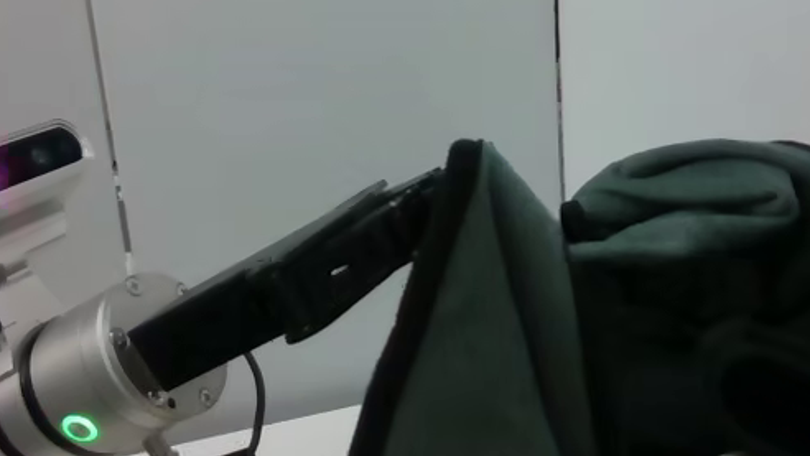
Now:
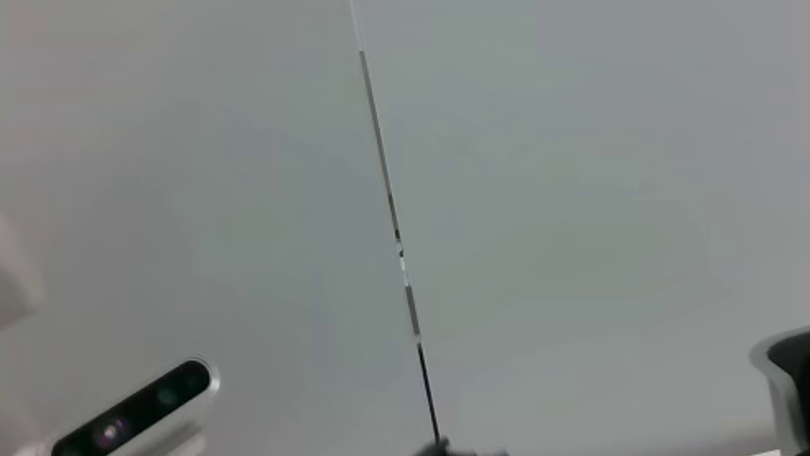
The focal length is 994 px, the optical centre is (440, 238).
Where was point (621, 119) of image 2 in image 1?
[352, 50]
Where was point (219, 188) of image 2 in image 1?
out of view
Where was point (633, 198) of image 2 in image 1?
[358, 130]
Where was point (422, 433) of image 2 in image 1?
hidden
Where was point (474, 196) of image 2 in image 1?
[198, 113]
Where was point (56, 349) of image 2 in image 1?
out of view
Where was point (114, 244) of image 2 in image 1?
out of view
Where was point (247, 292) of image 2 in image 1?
out of view
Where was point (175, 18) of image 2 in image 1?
out of view
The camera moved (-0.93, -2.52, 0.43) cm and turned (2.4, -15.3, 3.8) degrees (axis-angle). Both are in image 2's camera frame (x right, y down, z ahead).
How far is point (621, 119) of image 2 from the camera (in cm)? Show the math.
In image 1: (352, 50)
Lens distortion: small
Corrected for the turn = (352, 50) rotated by (-2.4, 15.3, -3.8) degrees = (608, 89)
Parallax in y = 89 − 119 = -30 px
Pixels from centre = 89 − 238 = -149 px
Depth = (focal length × move down − pixels from centre × move ahead) / parallax = (994 × (-2.52) − (-149) × 0.43) / (-30) = (-2504.88 − (-64.07)) / (-30) = -2440.81 / (-30) = 81.4 cm
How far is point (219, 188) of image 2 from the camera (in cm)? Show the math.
In image 1: out of view, so can't triangulate
Depth ≈ 78.2 cm
